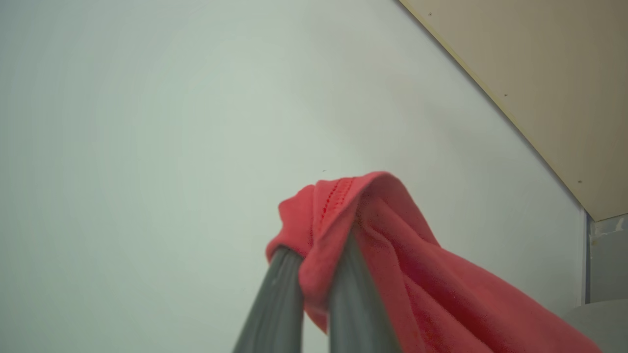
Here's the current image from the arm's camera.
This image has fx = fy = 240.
The distance from the surface at (286, 146) to the surface at (278, 73) is 14.3cm.
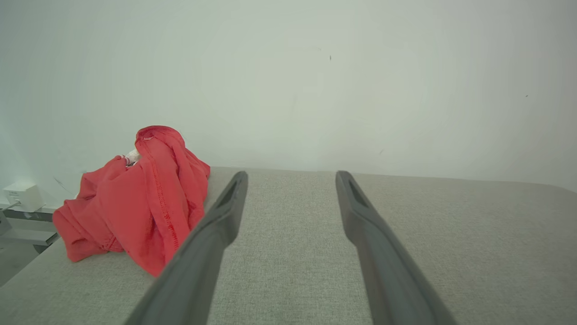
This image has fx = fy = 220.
The distance from the surface at (454, 195) to the garment @ (135, 203) is 51.5cm.
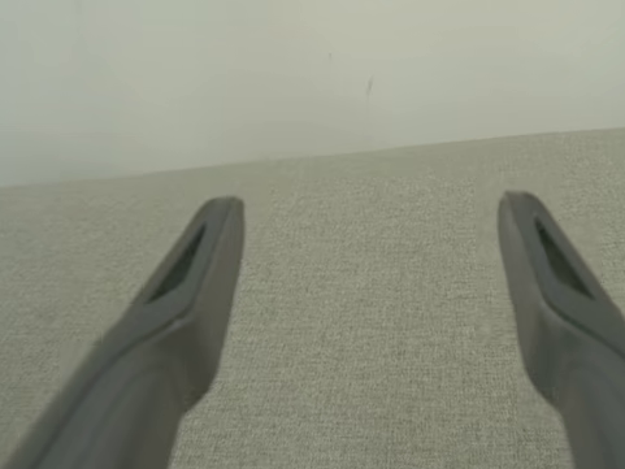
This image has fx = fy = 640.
The distance from the surface at (468, 300) to the surface at (270, 81) is 38.6cm.
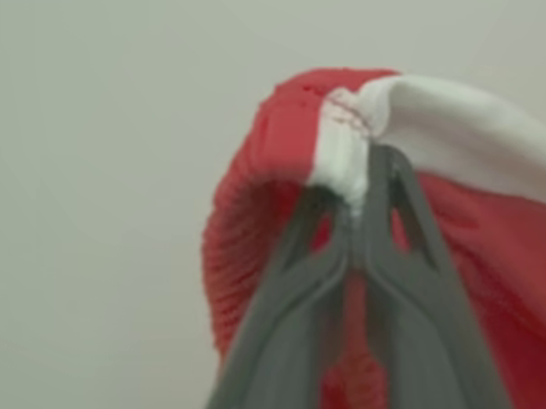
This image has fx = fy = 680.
The distance from the surface at (49, 196) to the surface at (11, 116) is 3.3cm.
